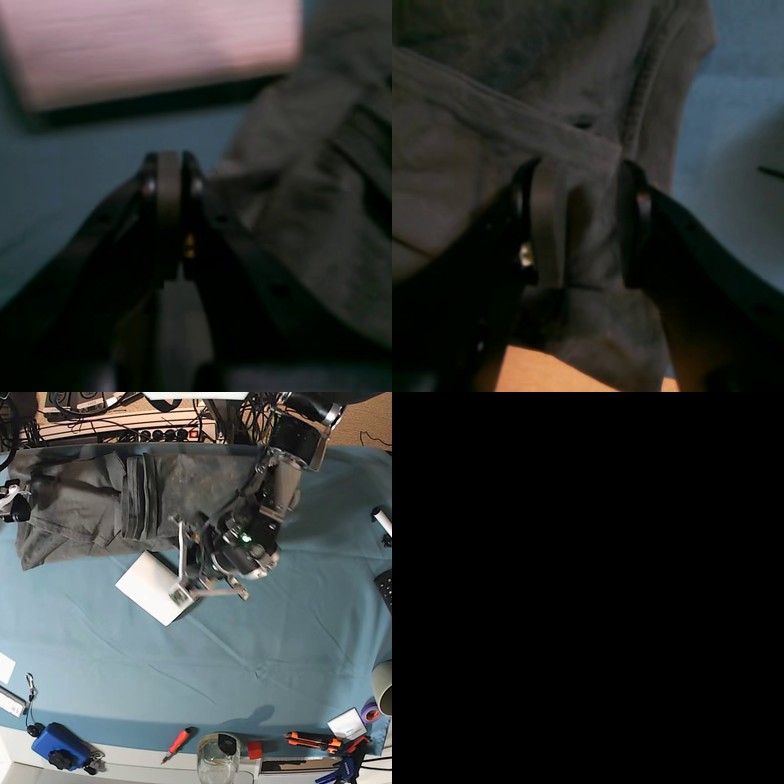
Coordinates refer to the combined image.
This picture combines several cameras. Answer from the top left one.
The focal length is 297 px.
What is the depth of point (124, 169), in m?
0.147
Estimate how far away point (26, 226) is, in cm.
15.0
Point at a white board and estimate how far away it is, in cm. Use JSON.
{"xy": [147, 49], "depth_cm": 13.6}
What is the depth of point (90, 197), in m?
0.148
